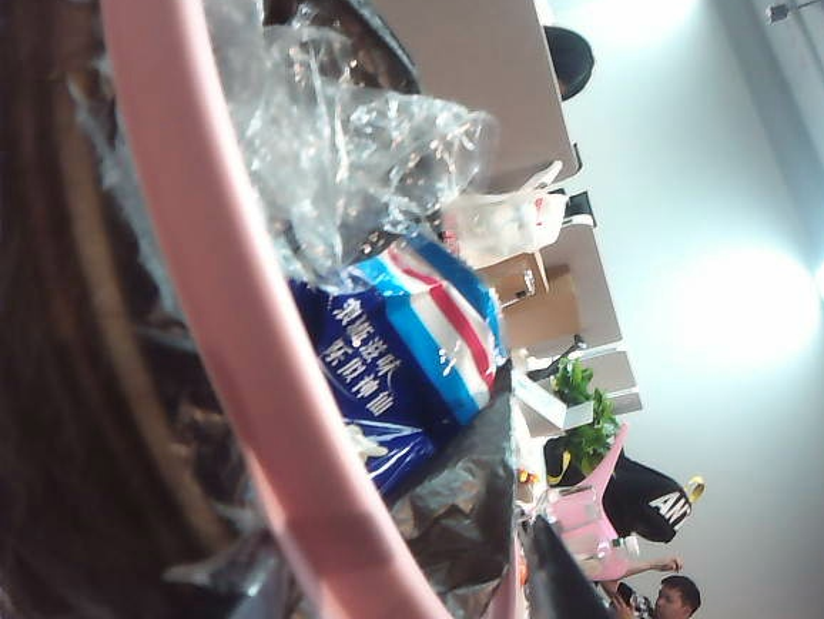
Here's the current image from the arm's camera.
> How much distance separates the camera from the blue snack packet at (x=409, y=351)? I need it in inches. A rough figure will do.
10 in
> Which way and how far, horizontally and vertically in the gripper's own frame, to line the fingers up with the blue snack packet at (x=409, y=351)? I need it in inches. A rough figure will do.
left: 1 in, down: 3 in
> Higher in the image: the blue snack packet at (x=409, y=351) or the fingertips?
the blue snack packet at (x=409, y=351)
